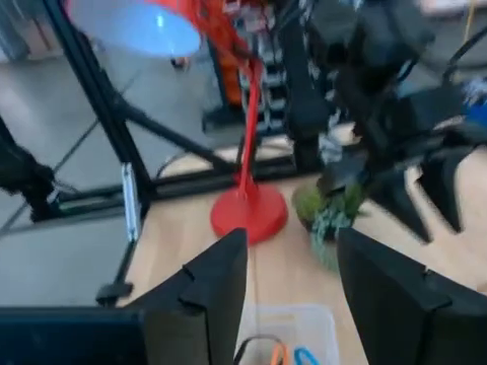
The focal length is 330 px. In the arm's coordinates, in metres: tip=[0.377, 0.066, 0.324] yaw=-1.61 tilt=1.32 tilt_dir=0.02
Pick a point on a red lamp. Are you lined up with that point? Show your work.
Red lamp: at (154, 26)
Where the gripper would land, going straight down: below the picture
Offset right in the picture ≈ -0.109 m
Offset up in the picture ≈ 0.277 m
Picture right, in the arm's axes = (cos(yaw), sin(yaw)) = (cos(-1.61), sin(-1.61)) = (-0.039, -0.999)
Picture up, in the arm's axes = (-sin(yaw), cos(yaw)) = (0.999, -0.039)
Move = offset right × picture right + offset up × picture up = -0.109 × (-0.039, -0.999) + 0.277 × (0.999, -0.039) = (0.281, 0.098) m
Goal = tip + move = (0.377, 0.066) + (0.281, 0.098) = (0.658, 0.164) m
Length of the move = √(0.281² + 0.098²) = 0.298 m
Lined up (within 0.02 m)? 0.298 ≥ 0.02, so no
